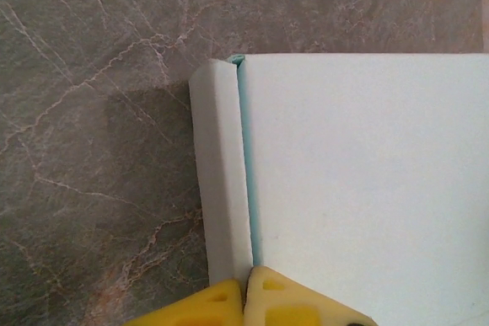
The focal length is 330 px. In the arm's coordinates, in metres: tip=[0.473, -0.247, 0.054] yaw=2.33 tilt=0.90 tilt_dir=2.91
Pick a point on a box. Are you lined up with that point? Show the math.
Box: pixel (355, 172)
Going straight down, the gripper lands at: (171, 262)
Offset right in the picture: about 0.059 m
Offset up in the picture: about 0.031 m
Picture right, in the arm's axes = (cos(yaw), sin(yaw)) = (cos(2.33), sin(2.33)) = (-0.688, 0.725)
Picture up, in the arm's axes = (-sin(yaw), cos(yaw)) = (-0.725, -0.688)
Move = offset right * picture right + offset up * picture up = 0.059 * (-0.688, 0.725) + 0.031 * (-0.725, -0.688) = (-0.063, 0.021) m
Goal = tip + move = (0.473, -0.247) + (-0.063, 0.021) = (0.410, -0.226) m
Length of the move = sqrt((-0.063)^2 + 0.021^2) = 0.066 m
Lined up (within 0.02 m)? 0.066 >= 0.02, so no
